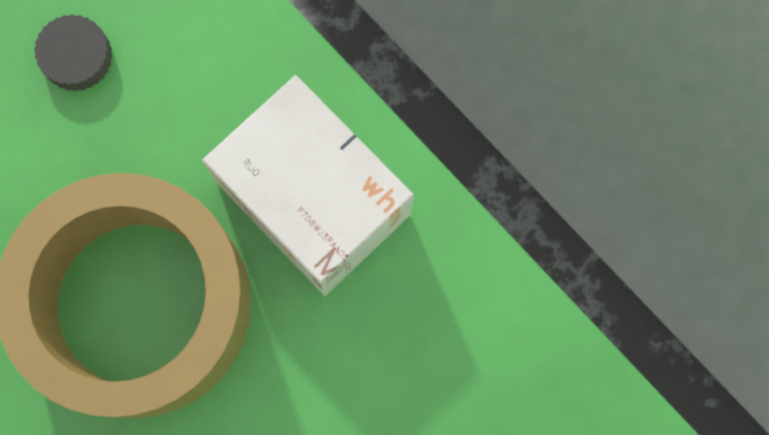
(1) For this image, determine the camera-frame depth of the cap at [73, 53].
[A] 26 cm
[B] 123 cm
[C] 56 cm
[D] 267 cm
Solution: [C] 56 cm
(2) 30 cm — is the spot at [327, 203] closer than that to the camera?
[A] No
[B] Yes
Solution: [A] No
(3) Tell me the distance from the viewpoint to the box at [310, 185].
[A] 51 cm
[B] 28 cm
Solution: [A] 51 cm
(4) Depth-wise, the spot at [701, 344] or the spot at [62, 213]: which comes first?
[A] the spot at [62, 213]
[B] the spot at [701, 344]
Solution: [A] the spot at [62, 213]
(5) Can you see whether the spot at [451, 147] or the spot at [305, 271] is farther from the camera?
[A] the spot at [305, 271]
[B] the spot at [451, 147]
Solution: [B] the spot at [451, 147]
